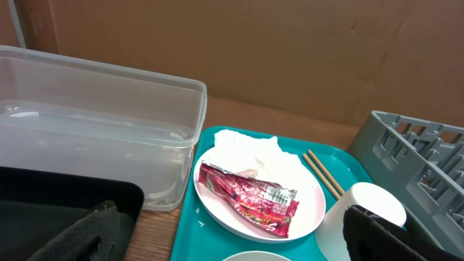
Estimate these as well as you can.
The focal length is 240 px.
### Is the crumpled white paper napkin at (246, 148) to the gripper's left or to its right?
right

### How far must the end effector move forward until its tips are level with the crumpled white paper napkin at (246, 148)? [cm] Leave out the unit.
25.3

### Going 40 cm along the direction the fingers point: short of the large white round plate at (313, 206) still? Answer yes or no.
no

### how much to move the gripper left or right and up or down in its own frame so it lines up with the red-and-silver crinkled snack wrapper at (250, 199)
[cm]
2.1 right / 13.0 down

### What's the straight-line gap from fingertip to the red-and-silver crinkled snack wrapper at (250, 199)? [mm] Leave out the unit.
200

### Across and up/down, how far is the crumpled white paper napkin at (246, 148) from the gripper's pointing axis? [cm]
2.2 right / 11.7 down

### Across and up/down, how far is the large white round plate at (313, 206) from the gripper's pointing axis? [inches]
4.4 right / 6.5 down

